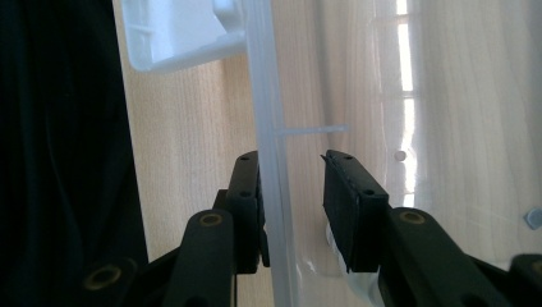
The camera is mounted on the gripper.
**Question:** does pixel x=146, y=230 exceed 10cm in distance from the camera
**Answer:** Yes

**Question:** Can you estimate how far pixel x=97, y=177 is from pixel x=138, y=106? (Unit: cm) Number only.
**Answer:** 8.7

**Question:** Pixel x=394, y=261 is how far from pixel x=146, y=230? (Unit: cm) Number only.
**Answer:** 14.6

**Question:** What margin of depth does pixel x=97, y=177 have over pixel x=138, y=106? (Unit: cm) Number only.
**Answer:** 4.9

